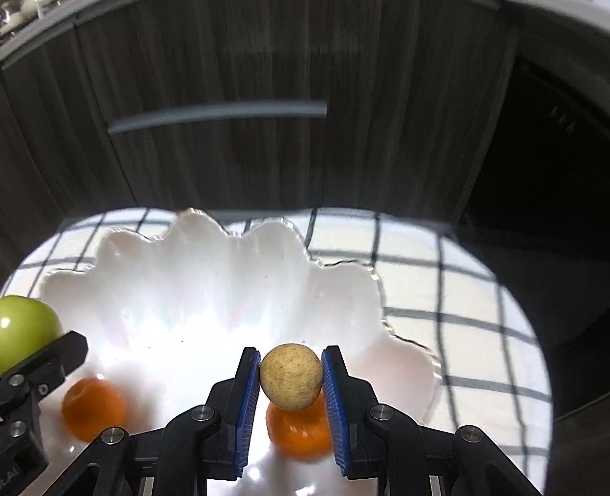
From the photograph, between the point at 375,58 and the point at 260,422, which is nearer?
the point at 260,422

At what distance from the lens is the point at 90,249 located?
10.80 inches

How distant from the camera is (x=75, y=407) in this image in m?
0.126

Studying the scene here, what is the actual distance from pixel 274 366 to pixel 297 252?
9.3 centimetres

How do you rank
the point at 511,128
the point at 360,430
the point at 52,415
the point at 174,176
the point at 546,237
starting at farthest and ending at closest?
1. the point at 174,176
2. the point at 511,128
3. the point at 546,237
4. the point at 52,415
5. the point at 360,430

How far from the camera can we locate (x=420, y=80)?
0.561 metres

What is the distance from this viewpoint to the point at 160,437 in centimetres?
5.9

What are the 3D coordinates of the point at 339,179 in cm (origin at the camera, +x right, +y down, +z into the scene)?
(9.1, -18.3, 78.7)

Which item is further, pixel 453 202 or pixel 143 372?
pixel 453 202

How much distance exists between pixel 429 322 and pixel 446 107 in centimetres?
58.8

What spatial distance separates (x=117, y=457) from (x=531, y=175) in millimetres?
671

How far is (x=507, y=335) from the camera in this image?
0.211 metres

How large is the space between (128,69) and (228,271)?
2.200 feet

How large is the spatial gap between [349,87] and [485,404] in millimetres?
630

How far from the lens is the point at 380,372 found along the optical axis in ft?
0.498

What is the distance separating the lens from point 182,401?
17.3 centimetres

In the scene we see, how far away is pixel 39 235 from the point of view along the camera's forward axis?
0.776m

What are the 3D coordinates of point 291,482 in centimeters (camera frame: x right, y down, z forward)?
(-0.6, 13.8, 14.0)

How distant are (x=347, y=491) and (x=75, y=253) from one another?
346mm

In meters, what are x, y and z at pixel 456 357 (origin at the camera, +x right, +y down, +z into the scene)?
(0.117, 0.081, 0.201)

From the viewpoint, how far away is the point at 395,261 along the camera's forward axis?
0.861ft

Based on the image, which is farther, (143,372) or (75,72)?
(75,72)

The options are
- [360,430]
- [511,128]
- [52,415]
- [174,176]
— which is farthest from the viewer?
[174,176]
